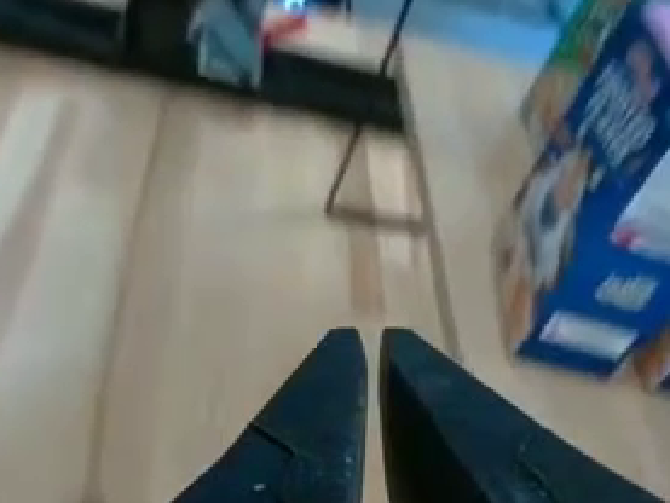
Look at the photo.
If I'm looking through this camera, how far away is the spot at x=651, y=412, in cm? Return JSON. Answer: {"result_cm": 30.7}
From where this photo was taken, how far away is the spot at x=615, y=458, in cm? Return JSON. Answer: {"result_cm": 28.4}
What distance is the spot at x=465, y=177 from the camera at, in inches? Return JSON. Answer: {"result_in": 15.2}
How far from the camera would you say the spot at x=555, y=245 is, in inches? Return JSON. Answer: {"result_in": 11.3}
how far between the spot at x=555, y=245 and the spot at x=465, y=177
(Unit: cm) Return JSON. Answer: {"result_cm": 10.6}
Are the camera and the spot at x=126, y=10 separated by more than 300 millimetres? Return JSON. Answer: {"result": true}
